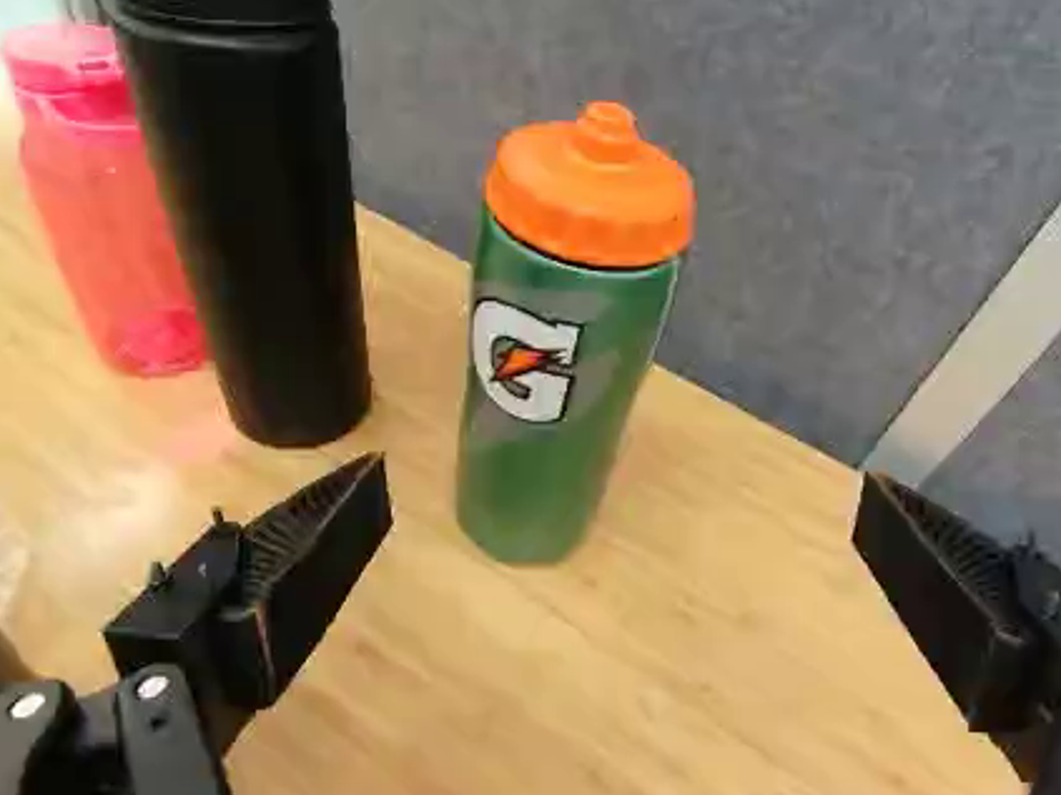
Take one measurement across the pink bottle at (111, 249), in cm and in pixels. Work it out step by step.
Physical span ≈ 17.4 cm
Endpoints: (44, 25), (149, 376)
Span in pixels = √((149 − 44)² + (376 − 25)²) = 366 px
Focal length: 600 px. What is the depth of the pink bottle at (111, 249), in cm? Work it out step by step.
Distance = focal length × physical span ÷ span in pixels = 600 × 17.4 ÷ 366 = 28.5 cm
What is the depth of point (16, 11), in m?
2.193
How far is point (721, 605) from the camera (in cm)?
30.9
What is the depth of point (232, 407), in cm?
30.9
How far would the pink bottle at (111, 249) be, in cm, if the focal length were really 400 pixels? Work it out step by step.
Distance = focal length × physical span ÷ span in pixels = 400 × 17.4 ÷ 366 = 19.0 cm
